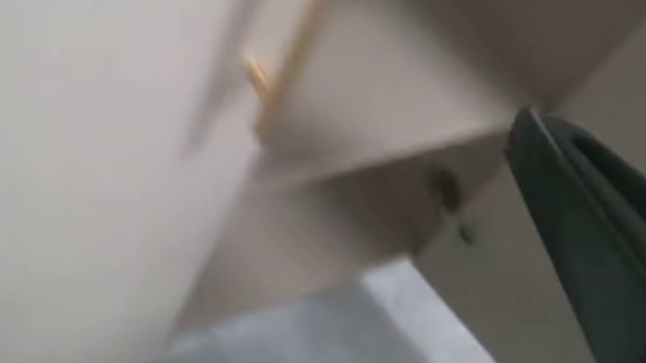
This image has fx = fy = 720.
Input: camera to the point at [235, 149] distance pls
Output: Approximately 47.2 cm.
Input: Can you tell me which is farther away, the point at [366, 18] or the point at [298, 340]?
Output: The point at [298, 340] sits farther back.
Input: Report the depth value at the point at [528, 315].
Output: Its depth is about 89.3 cm.
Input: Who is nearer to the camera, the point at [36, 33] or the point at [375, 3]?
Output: The point at [36, 33] sits closer.
